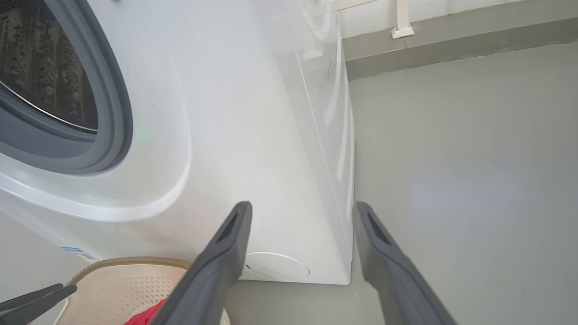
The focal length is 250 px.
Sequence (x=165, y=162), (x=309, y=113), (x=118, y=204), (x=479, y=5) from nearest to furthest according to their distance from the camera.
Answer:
(x=309, y=113) < (x=165, y=162) < (x=118, y=204) < (x=479, y=5)

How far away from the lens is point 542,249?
33.0 centimetres

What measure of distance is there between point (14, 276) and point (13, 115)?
2.009ft

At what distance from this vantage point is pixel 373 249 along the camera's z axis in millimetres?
80

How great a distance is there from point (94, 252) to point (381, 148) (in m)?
0.603

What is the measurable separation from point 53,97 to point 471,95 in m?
0.838

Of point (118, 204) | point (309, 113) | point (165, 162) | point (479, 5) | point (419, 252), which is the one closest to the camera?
point (309, 113)

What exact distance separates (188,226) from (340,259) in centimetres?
19.0

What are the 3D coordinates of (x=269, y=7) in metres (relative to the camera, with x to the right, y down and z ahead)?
(-0.011, -0.087, 0.142)

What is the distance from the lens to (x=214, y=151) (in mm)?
207

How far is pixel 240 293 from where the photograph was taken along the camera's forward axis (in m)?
0.413

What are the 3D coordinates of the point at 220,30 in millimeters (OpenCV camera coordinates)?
(-38, -72, 139)

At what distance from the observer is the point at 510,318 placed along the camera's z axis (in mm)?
286

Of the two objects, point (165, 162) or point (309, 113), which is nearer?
point (309, 113)

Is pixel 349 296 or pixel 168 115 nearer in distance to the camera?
pixel 168 115

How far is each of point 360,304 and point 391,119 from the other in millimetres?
440

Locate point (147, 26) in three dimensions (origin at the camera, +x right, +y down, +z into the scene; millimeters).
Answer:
(-90, -86, 161)

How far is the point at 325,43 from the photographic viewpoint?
0.300m

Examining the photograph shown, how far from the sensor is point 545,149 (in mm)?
437

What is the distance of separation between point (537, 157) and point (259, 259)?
51.3 cm

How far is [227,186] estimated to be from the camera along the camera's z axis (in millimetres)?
236

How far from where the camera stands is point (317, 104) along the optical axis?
22.9 cm

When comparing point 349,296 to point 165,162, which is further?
point 349,296
